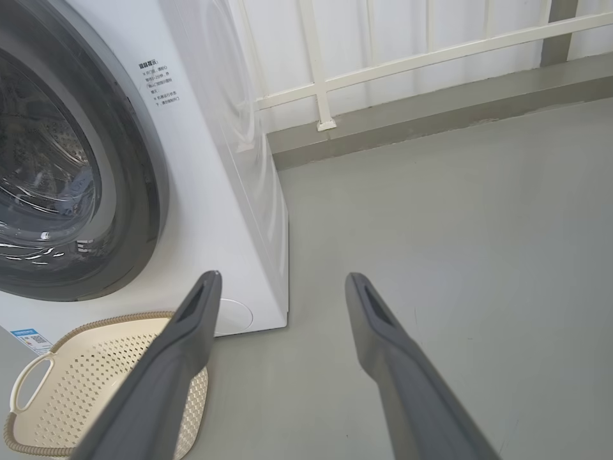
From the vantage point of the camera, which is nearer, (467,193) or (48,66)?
(48,66)

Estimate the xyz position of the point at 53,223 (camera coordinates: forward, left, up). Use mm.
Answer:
(458, 409, 10)

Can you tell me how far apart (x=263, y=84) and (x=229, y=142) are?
0.778m

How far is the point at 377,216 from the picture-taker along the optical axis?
0.795 m

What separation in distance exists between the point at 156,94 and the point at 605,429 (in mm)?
619

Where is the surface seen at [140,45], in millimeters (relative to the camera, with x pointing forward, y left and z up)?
(294, 168, 187)

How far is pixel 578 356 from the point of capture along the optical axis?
0.431m

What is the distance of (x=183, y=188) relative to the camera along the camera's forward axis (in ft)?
1.272

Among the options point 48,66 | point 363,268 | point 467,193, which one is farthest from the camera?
point 467,193

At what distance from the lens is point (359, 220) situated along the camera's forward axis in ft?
2.624

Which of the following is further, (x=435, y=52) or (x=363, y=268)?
(x=435, y=52)

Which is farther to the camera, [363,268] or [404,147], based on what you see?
[404,147]

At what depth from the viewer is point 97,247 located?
394mm

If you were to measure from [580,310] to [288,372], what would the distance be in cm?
44.2

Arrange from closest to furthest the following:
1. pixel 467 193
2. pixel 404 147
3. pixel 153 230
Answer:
pixel 153 230 < pixel 467 193 < pixel 404 147

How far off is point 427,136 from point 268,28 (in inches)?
24.98

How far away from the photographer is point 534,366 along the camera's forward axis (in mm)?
435

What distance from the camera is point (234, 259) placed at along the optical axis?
46.0 centimetres

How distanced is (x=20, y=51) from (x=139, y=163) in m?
0.150

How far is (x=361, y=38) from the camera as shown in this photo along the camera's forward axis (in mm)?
1049

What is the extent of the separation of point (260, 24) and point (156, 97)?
847 mm

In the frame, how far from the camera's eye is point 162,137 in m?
0.347

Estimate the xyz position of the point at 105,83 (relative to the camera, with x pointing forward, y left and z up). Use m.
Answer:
(0.276, 0.193, 0.141)
